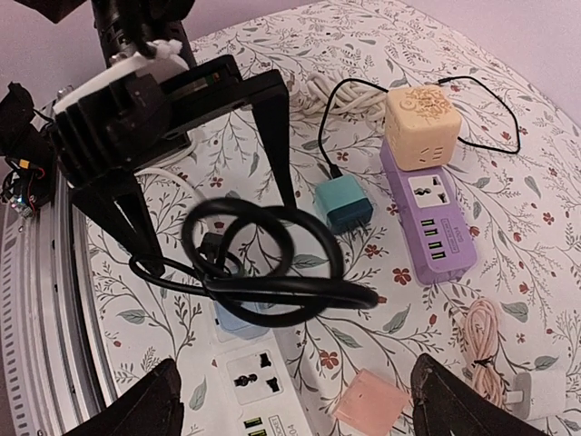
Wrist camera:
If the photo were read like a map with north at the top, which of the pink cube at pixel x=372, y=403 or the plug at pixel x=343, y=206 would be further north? the plug
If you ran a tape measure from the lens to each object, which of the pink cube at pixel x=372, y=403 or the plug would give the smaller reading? the pink cube
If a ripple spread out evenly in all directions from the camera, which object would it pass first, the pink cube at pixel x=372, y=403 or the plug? the pink cube
